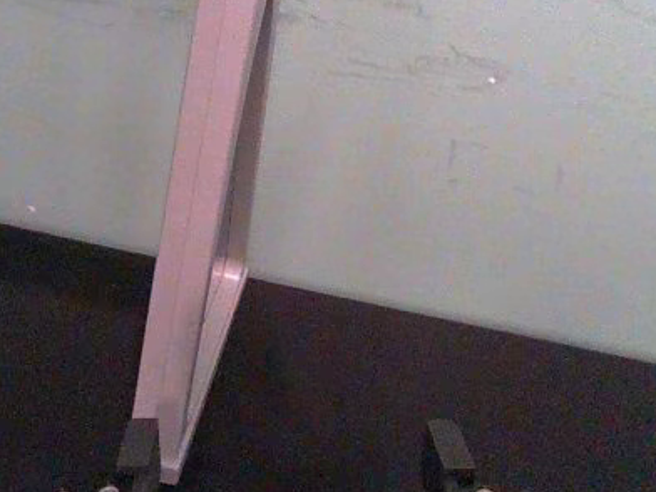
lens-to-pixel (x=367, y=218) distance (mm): 413
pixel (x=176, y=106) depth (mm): 385
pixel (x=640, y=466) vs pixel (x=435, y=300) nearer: pixel (x=640, y=466)
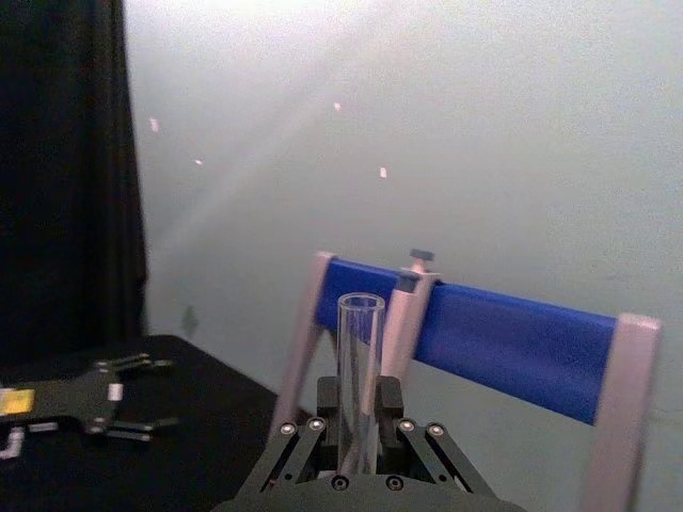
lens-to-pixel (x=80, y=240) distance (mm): 922
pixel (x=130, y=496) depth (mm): 449
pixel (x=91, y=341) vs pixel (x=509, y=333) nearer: pixel (x=509, y=333)
